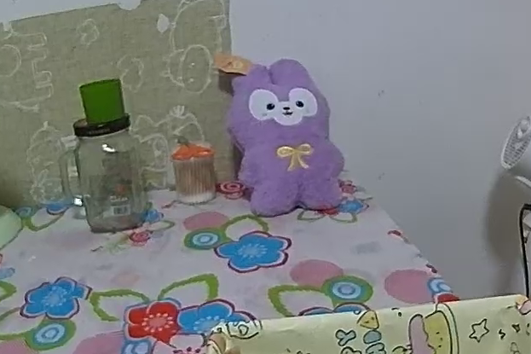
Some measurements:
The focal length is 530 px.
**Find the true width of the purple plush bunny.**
0.118 metres or so.

